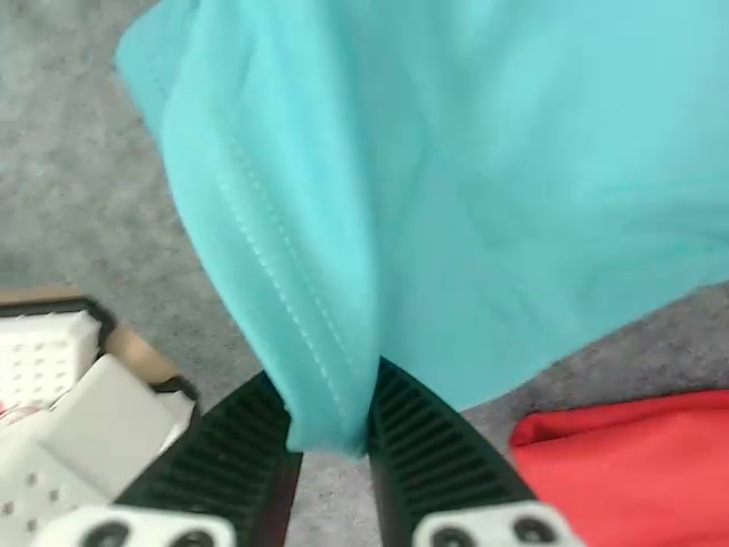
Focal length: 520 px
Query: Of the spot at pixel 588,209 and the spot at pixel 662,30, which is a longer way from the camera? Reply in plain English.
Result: Comparing how far the spot at pixel 588,209 and the spot at pixel 662,30 are from the camera, the farther is the spot at pixel 588,209.
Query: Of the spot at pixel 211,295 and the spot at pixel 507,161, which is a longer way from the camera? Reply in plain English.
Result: Comparing how far the spot at pixel 211,295 and the spot at pixel 507,161 are from the camera, the farther is the spot at pixel 211,295.
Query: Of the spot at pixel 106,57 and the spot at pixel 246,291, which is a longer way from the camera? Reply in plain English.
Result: Comparing how far the spot at pixel 106,57 and the spot at pixel 246,291 are from the camera, the farther is the spot at pixel 106,57.
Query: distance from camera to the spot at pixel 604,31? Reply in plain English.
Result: From the viewpoint of this photo, the spot at pixel 604,31 is 15.0 cm away.
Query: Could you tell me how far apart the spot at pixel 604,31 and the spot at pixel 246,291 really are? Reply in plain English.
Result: The distance separating the spot at pixel 604,31 and the spot at pixel 246,291 is roughly 12.7 cm.
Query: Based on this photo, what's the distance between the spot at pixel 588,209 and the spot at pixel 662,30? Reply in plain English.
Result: Measured point to point, the spot at pixel 588,209 and the spot at pixel 662,30 are 5.5 cm apart.
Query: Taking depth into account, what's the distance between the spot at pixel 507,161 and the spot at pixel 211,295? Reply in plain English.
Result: The 3D distance between the spot at pixel 507,161 and the spot at pixel 211,295 comes to 12.9 cm.
